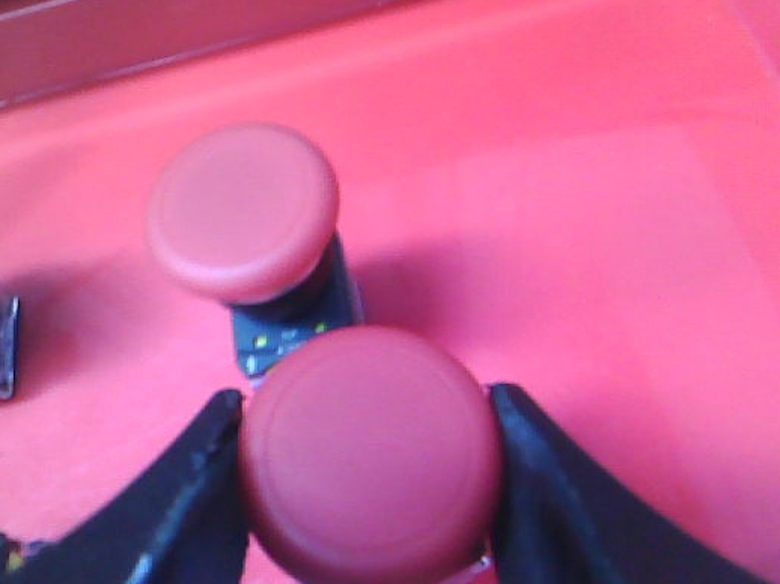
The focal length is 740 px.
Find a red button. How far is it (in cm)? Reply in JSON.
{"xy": [371, 458], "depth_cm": 9.6}
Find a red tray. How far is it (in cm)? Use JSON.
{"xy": [577, 115], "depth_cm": 23.2}
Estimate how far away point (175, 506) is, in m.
0.080
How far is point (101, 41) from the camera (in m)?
0.251
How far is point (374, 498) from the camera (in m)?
0.093
